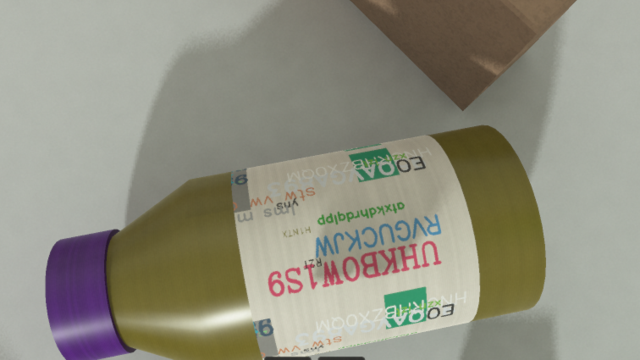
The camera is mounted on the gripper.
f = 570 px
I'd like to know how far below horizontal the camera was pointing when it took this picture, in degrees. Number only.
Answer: 79
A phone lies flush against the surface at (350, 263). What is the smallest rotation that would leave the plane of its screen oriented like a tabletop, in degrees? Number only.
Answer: 12
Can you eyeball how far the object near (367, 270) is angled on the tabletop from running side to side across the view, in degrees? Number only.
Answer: 11
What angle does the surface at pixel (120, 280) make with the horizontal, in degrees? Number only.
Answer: 27
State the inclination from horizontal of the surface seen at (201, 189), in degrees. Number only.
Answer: 51
